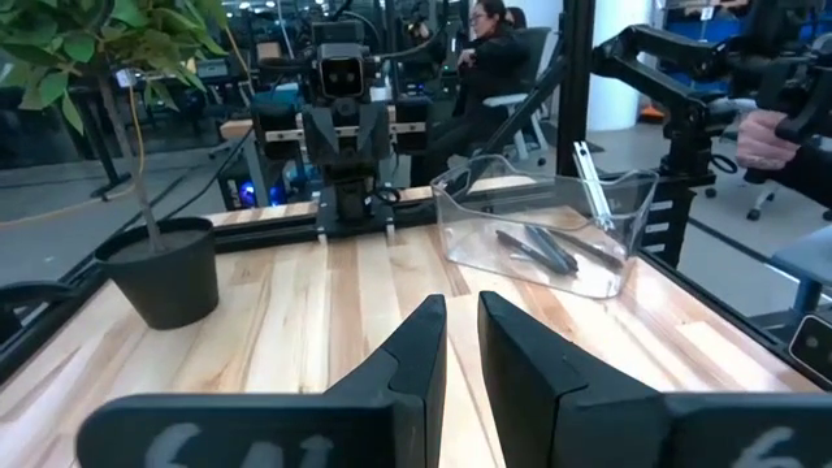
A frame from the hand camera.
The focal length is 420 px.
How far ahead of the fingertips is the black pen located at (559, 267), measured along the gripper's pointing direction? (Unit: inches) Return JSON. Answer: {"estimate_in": 13.7}
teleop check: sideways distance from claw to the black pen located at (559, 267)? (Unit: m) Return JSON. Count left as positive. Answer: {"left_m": -0.149}
